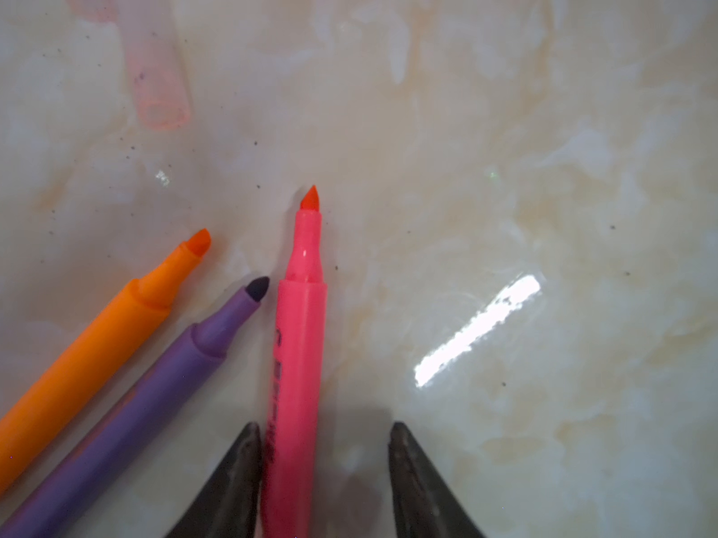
Q1. how far is it point 463,493 to point 139,268
I need it in m. Tell me briefly.
A1. I'd say 0.126 meters.

Q2. I want to know how far point 139,268 is from the camera. I need it in m. Tell me briefly.
A2. Roughly 0.092 meters from the viewpoint.

Q3. For this image, is point 26,127 less than 0.17 meters away from the camera? (yes/no)
A3. Yes.

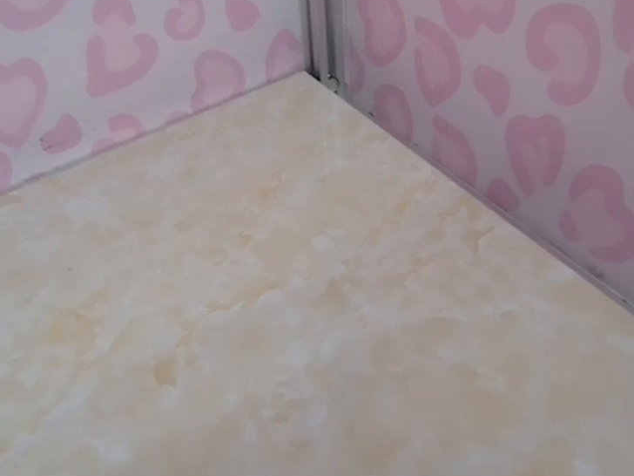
Q4. how far is it point 456,289 to point 418,467
I need it in m. Tell me briefly.
A4. I'd say 0.117 meters.

Q5. I want to know how far point 456,408 is from the camera. I need it in m. Tell me briefly.
A5. Roughly 0.303 meters from the viewpoint.

Q6. For this image, is point 527,257 less than 0.5 meters away from the camera? (yes/no)
A6. Yes.

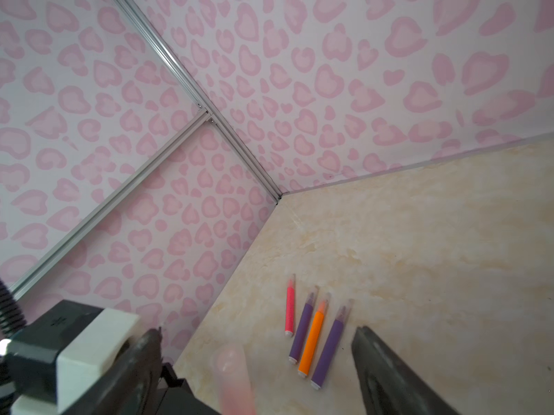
Q7. how far is it point 24,337 to point 528,21
I need it in m. Tell me briefly.
A7. I'd say 0.606 meters.

Q8. I want to know how far point 29,346 is from the camera. I need it in m. Tell me briefly.
A8. Roughly 0.087 meters from the viewpoint.

Q9. For this image, is point 341,320 less than 0.24 meters away from the camera? (yes/no)
A9. No.

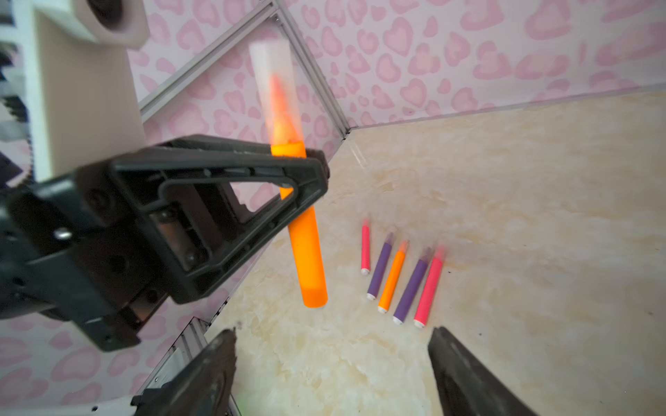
Q10. how far is it point 176,155 to point 249,393
I need it in m. Tell me briefly.
A10. I'd say 0.448 meters.

Q11. I want to know how far point 176,155 is from the camera. I need it in m. Tell me briefly.
A11. Roughly 0.095 meters from the viewpoint.

Q12. For this image, is point 553,340 less than 0.1 meters away from the camera? (yes/no)
A12. No.

